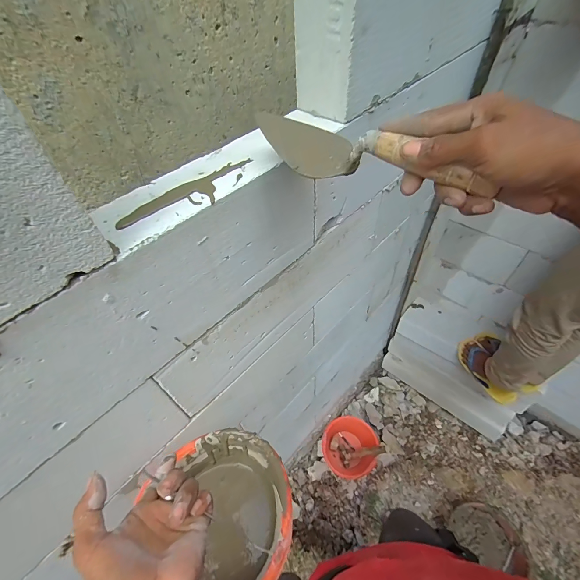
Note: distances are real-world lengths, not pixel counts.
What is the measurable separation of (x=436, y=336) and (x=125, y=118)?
1535 mm

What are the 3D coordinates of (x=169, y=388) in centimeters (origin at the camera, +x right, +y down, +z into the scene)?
(-19.1, 15.7, 49.3)

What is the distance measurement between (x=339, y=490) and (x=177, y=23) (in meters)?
1.667

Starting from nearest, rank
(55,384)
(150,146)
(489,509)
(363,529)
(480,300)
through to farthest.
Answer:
1. (55,384)
2. (150,146)
3. (489,509)
4. (363,529)
5. (480,300)

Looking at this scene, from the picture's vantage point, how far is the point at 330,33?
1.328 ft

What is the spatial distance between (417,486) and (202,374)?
3.980ft

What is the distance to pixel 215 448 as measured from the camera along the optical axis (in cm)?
56.3

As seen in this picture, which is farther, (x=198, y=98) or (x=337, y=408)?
(x=337, y=408)

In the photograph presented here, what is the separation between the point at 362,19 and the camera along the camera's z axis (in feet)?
1.289

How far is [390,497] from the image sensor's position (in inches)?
50.09

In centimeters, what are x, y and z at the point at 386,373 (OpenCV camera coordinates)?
(54.5, 47.1, 176.2)

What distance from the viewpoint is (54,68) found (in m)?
0.410

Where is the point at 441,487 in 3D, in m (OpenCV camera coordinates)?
(0.624, 0.813, 1.282)

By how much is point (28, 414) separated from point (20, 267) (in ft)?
0.585

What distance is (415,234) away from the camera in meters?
1.100

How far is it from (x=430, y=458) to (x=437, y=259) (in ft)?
3.036

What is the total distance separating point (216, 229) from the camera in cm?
38.9

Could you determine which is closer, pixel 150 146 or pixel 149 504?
pixel 149 504

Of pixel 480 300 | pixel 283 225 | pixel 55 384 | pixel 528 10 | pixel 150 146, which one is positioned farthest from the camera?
pixel 480 300

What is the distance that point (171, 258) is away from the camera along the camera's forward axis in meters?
0.358

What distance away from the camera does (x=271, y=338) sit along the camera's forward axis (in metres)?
0.668

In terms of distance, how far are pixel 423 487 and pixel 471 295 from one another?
0.839 m

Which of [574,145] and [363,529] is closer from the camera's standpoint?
[574,145]
